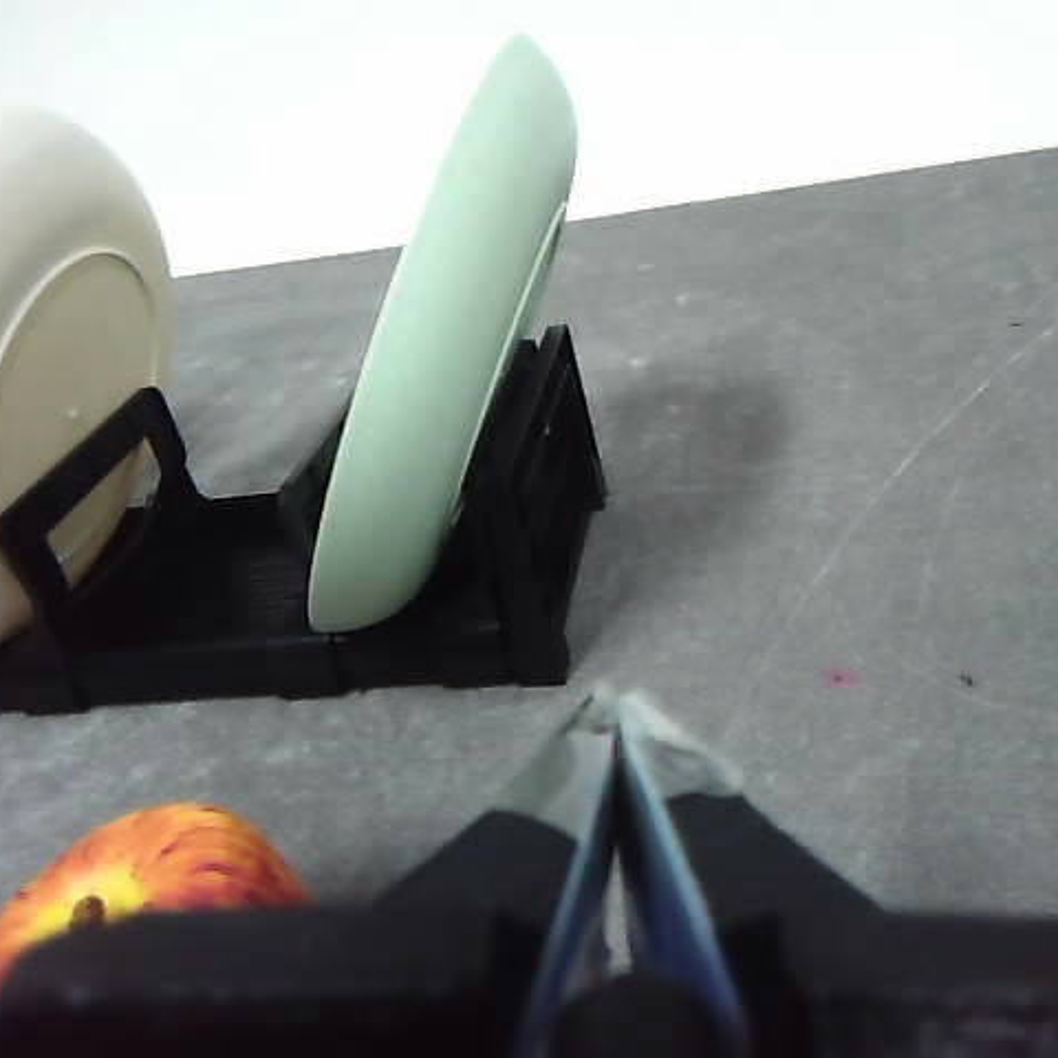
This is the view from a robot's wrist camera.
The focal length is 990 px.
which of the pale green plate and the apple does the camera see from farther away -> The pale green plate.
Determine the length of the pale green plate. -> Around 6.8 in.
